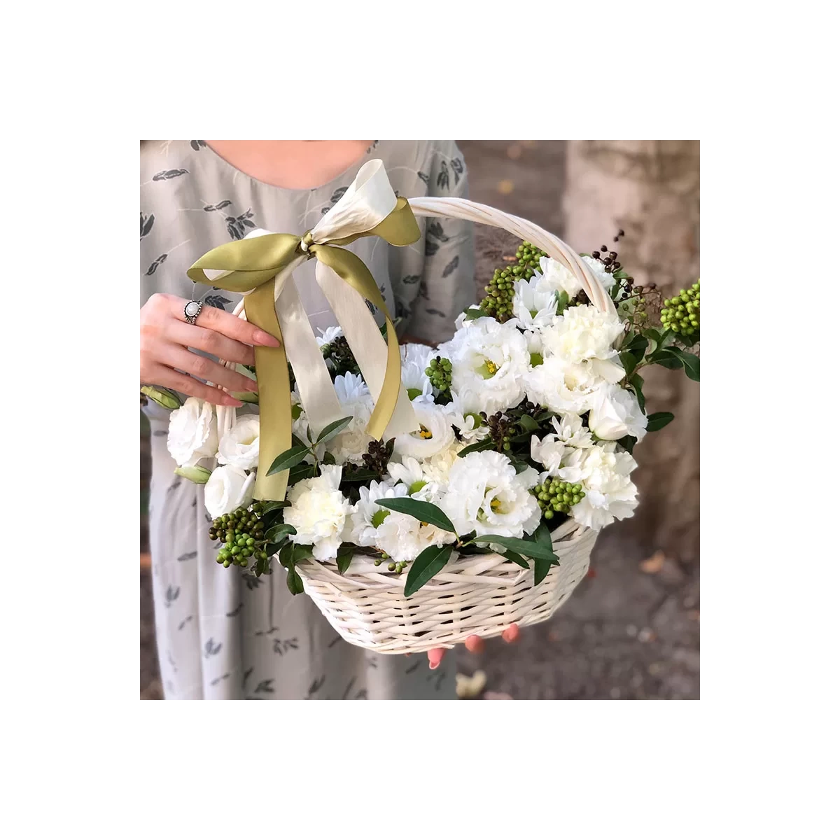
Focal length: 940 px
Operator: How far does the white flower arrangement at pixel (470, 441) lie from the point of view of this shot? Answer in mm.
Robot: 779 mm.
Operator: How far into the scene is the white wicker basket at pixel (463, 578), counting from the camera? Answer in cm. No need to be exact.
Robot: 74 cm.
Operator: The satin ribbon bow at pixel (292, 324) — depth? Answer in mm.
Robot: 777 mm.
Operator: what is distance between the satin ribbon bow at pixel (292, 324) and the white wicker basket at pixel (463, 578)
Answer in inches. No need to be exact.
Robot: 10 in.
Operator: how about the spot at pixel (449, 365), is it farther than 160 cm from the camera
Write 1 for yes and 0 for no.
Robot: 0
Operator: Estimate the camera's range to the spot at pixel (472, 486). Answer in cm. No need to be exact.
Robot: 72 cm.
